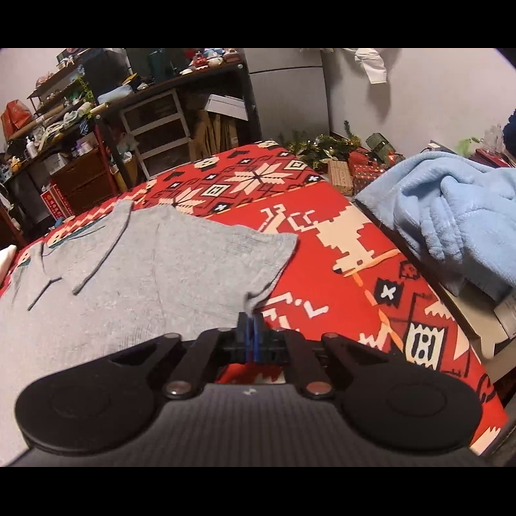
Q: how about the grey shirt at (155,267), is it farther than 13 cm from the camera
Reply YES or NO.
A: YES
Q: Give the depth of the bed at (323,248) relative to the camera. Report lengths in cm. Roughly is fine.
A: 22 cm
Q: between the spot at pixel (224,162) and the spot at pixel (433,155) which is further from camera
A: the spot at pixel (224,162)
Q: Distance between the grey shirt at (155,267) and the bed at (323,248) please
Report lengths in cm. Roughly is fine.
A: 17 cm
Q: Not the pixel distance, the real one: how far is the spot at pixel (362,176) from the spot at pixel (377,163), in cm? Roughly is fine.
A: 17 cm
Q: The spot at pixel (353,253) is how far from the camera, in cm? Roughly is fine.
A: 21 cm
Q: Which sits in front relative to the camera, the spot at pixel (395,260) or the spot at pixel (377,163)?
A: the spot at pixel (395,260)
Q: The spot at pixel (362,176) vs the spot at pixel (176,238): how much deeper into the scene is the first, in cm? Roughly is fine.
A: 77 cm
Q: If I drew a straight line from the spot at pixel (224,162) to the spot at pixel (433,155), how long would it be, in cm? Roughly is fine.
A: 35 cm
